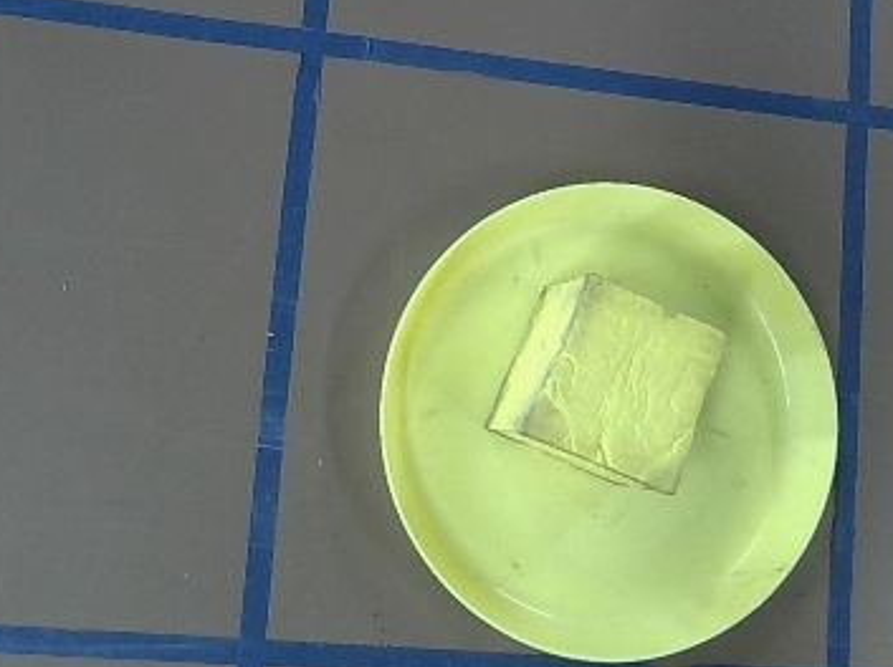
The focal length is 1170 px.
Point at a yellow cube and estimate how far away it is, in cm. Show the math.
Position in the image: (613, 372)
Edge pixels: (523, 343), (695, 416)
Apparent span = sqrt((695 - 523)**2 + (416 - 343)**2) = 187 px
Real span ~ 7.0 cm
Depth = focal length * real span / apparent span = 1170 * 7.0 / 187 = 43.8 cm
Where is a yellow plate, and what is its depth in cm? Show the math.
Position in the image: (585, 567)
Edge pixels: (608, 185), (608, 660)
Apparent span = 660 - 185 = 475 px
Real span ~ 18.4 cm
Depth = focal length * real span / apparent span = 1170 * 18.4 / 475 = 45.3 cm
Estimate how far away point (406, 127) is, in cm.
46.7
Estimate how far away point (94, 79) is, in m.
0.448
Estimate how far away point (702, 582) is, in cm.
46.2
